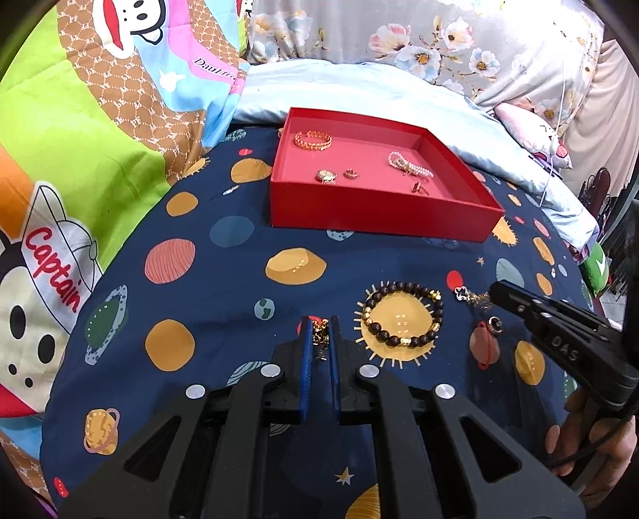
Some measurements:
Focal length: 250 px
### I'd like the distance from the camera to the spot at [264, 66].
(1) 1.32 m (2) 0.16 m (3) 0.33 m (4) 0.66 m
4

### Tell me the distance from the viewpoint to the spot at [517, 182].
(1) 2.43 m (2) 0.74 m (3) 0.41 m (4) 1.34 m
3

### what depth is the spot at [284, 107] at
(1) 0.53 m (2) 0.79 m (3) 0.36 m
3

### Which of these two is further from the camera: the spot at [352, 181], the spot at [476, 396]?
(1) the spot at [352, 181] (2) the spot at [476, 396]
1

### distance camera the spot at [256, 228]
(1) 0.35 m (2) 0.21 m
2

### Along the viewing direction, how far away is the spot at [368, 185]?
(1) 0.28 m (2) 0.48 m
1

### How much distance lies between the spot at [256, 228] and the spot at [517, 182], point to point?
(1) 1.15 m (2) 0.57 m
2

